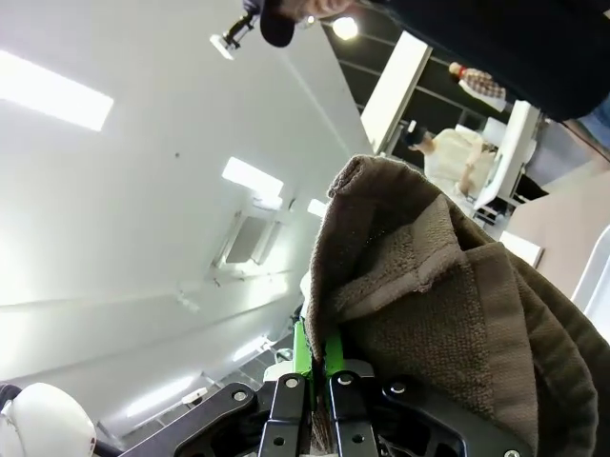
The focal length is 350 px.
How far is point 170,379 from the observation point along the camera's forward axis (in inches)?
115.62

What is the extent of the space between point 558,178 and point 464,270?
331.8 cm

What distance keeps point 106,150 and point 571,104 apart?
1882 mm

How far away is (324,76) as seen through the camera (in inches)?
125.76

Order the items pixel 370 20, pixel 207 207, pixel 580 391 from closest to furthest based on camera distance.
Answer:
pixel 580 391
pixel 207 207
pixel 370 20

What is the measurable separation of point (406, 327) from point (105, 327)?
2396 mm

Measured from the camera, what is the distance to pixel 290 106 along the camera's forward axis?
291.4 cm

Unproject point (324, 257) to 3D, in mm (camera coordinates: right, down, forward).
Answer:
(7, 8, 124)

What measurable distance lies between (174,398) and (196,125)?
8.739ft

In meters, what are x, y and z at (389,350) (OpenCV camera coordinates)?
(0.030, 0.042, 0.119)

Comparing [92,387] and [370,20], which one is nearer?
[92,387]

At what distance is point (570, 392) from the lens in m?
0.112

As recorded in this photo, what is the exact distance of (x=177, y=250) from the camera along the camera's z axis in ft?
7.948

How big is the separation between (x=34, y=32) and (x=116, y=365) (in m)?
2.224

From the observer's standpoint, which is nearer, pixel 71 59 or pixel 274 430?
pixel 274 430

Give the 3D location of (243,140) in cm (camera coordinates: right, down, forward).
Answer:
(-46.6, -71.8, 258.2)

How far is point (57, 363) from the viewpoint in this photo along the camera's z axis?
1.680m

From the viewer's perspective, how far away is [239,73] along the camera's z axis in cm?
220.6

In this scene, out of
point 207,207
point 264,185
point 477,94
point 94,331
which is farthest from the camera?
point 477,94

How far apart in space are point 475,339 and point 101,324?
2.379 meters

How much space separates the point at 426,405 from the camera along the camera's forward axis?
0.083 m

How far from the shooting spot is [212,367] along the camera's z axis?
364.4cm

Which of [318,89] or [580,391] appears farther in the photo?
[318,89]
